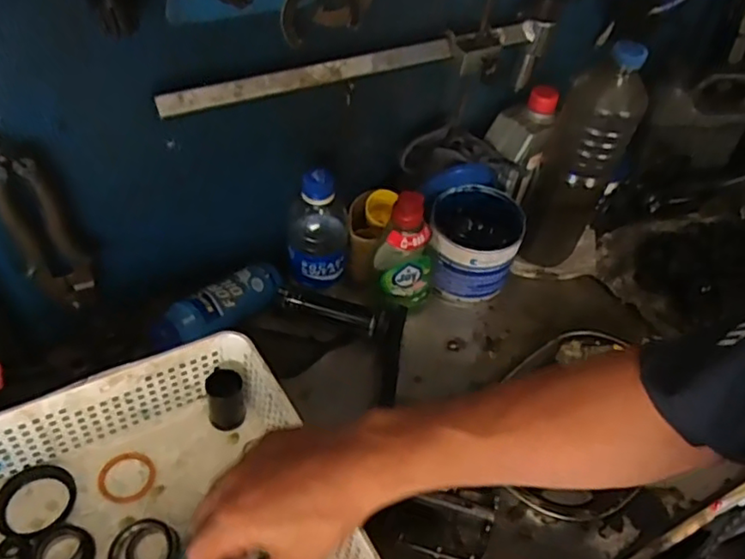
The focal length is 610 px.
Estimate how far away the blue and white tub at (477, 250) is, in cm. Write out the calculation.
Opposite edges: (477, 184), (477, 301)
Actual size ≈ 13.2 cm
Apparent size = 301 − 184 = 117 px
Distance from the camera = focal length × actual size ÷ apparent size = 610 × 13.2 ÷ 117 = 68.8 cm
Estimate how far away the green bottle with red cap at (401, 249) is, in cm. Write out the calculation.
Opposite edges: (406, 191), (405, 307)
Actual size ≈ 11.9 cm
Apparent size = √((406 − 405)² + (307 − 191)²) = 116 px
Distance from the camera = focal length × actual size ÷ apparent size = 610 × 11.9 ÷ 116 = 62.6 cm
